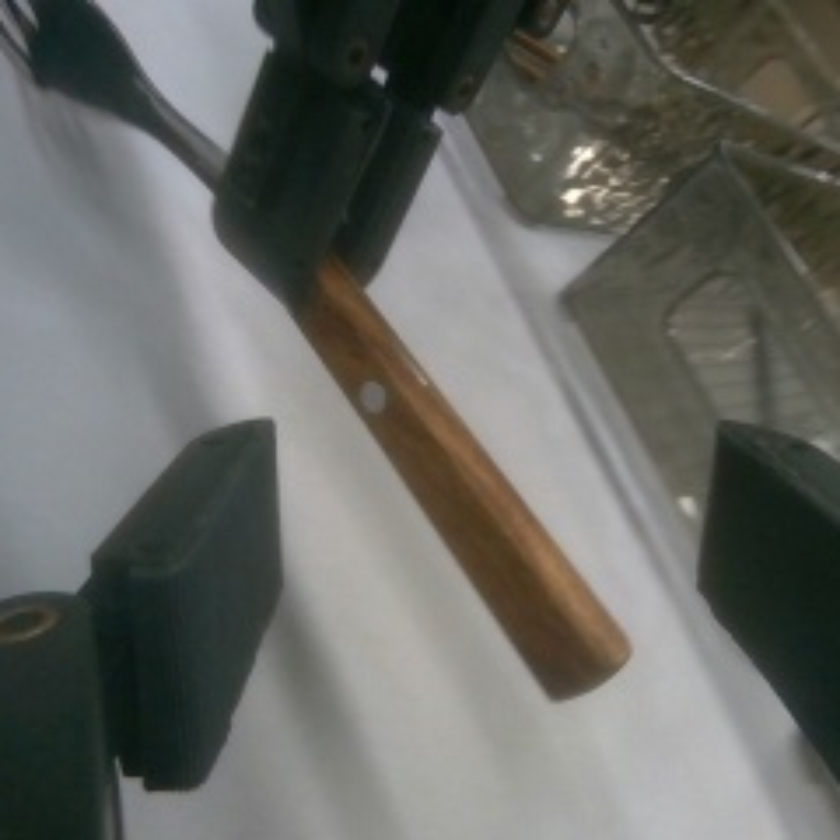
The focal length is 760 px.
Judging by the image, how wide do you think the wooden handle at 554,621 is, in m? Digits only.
0.013
